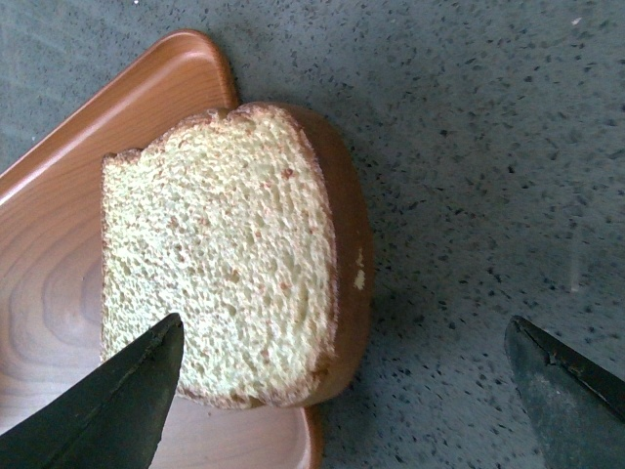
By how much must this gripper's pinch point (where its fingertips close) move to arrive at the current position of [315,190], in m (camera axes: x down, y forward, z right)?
(-0.038, 0.019, -0.007)

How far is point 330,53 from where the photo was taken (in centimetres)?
15.8

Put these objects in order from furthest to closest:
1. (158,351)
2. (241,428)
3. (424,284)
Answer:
(241,428), (424,284), (158,351)

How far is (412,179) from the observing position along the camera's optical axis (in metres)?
0.139

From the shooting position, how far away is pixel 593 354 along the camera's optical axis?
0.111m

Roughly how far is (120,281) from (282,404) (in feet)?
0.351

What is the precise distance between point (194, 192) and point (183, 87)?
0.075 metres

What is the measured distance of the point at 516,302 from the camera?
0.397 feet

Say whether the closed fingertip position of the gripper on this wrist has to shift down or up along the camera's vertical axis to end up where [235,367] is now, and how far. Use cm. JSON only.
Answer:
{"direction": "down", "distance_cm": 2.3}

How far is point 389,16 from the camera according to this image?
14.7cm

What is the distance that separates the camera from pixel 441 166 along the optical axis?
134 mm

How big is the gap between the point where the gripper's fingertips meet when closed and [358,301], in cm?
2.0

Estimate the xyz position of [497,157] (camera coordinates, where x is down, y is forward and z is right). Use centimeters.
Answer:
(-2.7, 12.6, 6.0)

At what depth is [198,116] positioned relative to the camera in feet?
0.500

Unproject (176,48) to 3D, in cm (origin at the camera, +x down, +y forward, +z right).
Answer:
(-9.6, 19.4, -6.9)

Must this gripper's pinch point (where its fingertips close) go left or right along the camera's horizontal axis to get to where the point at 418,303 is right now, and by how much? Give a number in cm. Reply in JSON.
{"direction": "right", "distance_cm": 2.9}

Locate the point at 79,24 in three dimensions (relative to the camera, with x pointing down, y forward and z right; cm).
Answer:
(-13.9, 24.9, -15.1)

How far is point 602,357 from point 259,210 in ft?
0.367

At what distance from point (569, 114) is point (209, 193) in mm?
123

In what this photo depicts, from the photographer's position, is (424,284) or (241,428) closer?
(424,284)

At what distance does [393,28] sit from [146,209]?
5.00 inches

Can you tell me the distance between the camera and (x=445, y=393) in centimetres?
12.8

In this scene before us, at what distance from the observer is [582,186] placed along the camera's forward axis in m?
0.114

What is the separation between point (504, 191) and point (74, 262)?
0.232 m

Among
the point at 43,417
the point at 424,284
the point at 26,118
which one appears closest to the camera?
the point at 43,417

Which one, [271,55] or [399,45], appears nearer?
[399,45]

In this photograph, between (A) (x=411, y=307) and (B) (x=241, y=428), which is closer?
(A) (x=411, y=307)
